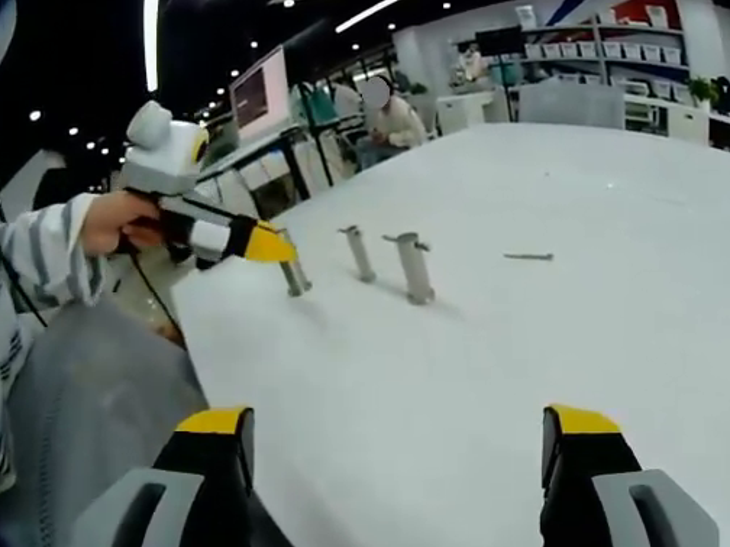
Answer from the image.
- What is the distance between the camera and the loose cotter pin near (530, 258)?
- 28 centimeters
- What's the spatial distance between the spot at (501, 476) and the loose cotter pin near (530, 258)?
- 22 centimeters
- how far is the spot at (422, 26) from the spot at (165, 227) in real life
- 649 centimeters
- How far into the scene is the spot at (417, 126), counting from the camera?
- 211 centimeters
